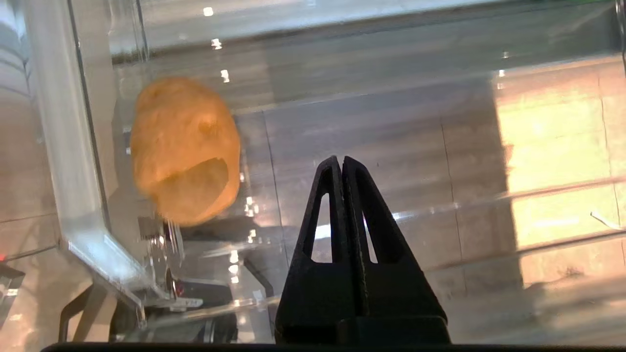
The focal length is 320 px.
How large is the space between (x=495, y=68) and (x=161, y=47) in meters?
0.301

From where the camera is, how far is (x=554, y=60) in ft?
0.984

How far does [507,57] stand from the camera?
0.298 meters

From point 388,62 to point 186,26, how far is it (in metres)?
0.178

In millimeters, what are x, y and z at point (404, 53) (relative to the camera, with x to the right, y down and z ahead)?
(85, -113, 293)

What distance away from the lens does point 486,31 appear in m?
0.294

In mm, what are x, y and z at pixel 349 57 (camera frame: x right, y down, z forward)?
(34, -108, 291)

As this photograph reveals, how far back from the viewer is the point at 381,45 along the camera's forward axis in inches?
11.45

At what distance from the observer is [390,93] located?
29.6cm

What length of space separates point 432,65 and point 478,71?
1.76 inches

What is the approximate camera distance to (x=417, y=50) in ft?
0.962

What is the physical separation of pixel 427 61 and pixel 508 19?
86 mm

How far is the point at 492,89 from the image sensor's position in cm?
30.1

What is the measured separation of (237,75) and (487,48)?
23.4 cm

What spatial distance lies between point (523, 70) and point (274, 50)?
0.777 feet

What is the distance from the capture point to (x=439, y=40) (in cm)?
29.3

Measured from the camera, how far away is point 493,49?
0.297 meters

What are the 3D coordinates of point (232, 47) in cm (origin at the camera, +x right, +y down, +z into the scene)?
(-7.2, -11.5, 28.5)
